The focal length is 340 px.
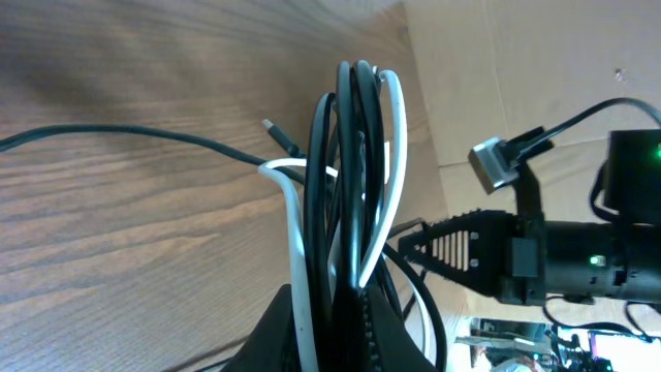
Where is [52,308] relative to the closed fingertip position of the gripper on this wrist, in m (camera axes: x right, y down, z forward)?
(-0.177, 0.044, 0.116)

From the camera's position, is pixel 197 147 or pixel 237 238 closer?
pixel 197 147

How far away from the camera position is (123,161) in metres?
0.256

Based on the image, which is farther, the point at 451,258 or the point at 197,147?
the point at 197,147

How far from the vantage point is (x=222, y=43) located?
1.145 ft

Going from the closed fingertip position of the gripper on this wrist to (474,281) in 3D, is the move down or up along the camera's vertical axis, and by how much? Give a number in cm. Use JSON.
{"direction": "down", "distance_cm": 3.9}

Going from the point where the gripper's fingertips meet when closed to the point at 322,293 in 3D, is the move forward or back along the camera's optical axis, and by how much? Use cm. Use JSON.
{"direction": "back", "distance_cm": 1.8}

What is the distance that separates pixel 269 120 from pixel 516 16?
1.931ft

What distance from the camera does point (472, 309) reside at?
87.0cm

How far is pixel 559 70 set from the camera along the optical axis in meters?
0.650

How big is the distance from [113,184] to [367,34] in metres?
0.520

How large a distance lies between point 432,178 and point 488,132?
0.519 feet

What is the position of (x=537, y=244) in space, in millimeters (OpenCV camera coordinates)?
(142, 40, 231)

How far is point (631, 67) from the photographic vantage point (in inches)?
23.21

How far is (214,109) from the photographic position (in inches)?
12.98

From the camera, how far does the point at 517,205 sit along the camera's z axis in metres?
0.264

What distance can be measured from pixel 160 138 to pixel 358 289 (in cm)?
26.1

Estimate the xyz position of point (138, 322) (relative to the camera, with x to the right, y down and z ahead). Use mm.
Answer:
(-146, 103, 250)

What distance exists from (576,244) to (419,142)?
53.6 centimetres

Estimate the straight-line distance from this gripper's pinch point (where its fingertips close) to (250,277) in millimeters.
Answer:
264

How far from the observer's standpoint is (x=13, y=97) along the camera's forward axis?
0.689ft

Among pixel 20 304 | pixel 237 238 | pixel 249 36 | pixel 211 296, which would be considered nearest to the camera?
pixel 20 304

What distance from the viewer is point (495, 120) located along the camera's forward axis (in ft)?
2.418

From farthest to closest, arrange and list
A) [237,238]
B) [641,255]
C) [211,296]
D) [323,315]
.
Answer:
1. [237,238]
2. [211,296]
3. [641,255]
4. [323,315]

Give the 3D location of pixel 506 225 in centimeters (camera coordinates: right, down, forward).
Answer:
(13.1, 3.0, 25.3)

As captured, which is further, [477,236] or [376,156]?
[477,236]

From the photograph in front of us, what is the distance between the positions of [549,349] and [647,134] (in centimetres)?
223.3
